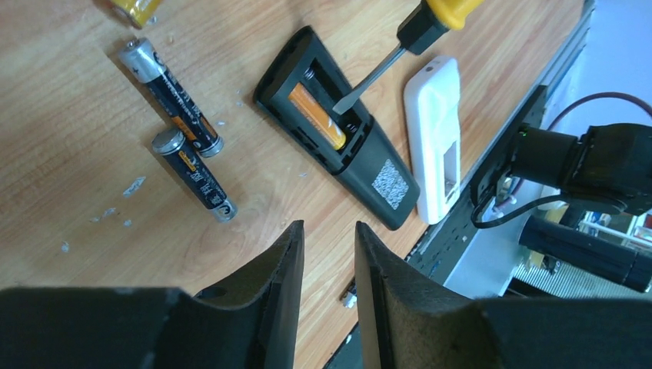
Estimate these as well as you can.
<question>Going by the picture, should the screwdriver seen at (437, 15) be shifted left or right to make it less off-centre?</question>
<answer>Left</answer>
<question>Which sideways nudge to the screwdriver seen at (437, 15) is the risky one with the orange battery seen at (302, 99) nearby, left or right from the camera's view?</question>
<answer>Left</answer>
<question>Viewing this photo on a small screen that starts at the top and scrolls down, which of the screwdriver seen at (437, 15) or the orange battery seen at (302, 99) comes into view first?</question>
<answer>The screwdriver</answer>
